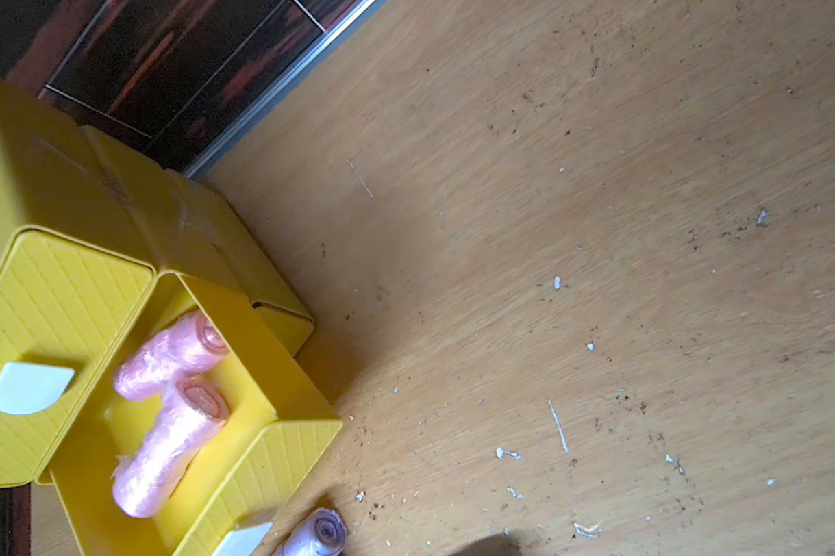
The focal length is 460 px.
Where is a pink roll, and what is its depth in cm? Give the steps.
Pixel: (191, 420)
Edge pixels: (119, 507), (210, 387)
Apparent size = √((210 − 119)² + (507 − 387)²) = 151 px
True size ≈ 10.3 cm
Depth = focal length × true size ÷ apparent size = 460 × 10.3 ÷ 151 = 31.4 cm
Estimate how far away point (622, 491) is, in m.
0.27
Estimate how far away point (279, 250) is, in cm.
45.2
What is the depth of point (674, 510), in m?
0.25
